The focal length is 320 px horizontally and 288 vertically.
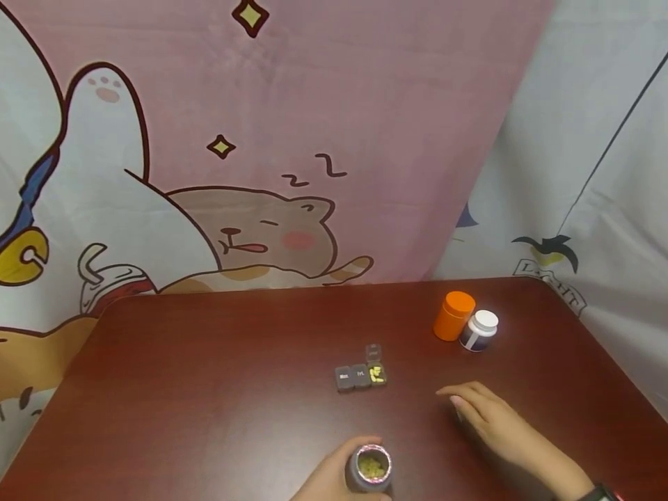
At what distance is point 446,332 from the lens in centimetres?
62.5

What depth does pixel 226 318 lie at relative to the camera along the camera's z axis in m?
0.68

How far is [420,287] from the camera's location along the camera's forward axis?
29.93 inches

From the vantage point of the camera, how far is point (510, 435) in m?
0.39

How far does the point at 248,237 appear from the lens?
623 millimetres

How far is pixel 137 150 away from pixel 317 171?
269 mm

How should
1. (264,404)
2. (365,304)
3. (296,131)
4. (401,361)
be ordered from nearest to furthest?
(296,131)
(264,404)
(401,361)
(365,304)

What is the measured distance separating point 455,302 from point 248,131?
466 millimetres

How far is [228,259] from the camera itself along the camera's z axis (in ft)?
2.18

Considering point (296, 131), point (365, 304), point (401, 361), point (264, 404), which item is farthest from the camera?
point (365, 304)

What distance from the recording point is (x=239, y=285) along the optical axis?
2.380 feet

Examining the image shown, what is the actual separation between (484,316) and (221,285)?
543 mm

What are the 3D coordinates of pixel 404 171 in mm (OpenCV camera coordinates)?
(116, -143, 529)

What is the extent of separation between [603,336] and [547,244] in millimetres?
222

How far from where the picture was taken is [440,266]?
74.0 centimetres

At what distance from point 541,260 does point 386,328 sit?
0.39m

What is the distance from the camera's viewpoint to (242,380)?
1.843ft

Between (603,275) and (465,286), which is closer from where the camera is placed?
(603,275)

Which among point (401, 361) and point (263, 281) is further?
point (263, 281)

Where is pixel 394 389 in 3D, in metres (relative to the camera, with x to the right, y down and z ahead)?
(0.107, 0.272, 0.570)

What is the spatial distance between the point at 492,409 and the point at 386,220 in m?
0.36

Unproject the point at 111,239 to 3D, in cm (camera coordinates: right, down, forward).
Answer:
(-42.5, -2.3, 60.9)

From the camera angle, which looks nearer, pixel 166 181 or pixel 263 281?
pixel 166 181
